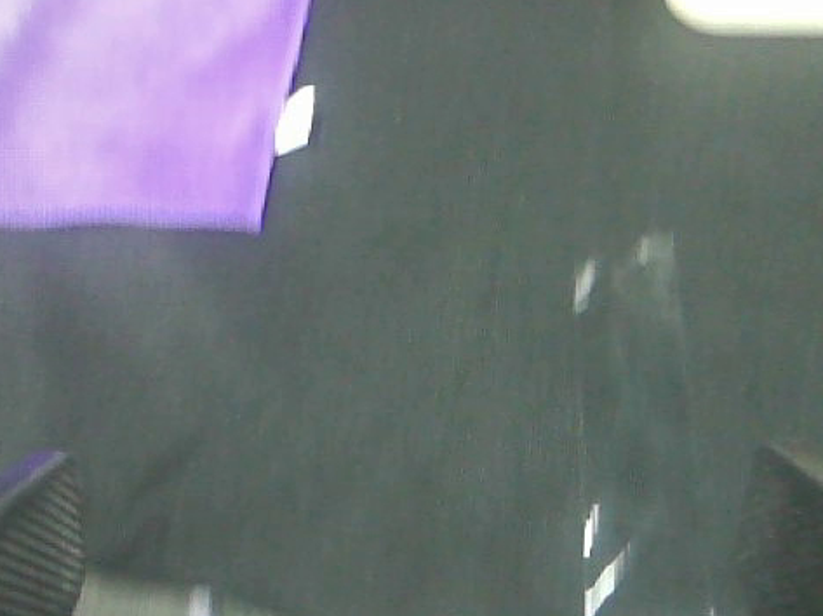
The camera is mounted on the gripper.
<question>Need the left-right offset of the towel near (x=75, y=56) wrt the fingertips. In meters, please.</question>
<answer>0.171 meters to the left.</answer>
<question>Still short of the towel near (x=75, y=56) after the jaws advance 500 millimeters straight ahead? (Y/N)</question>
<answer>N</answer>
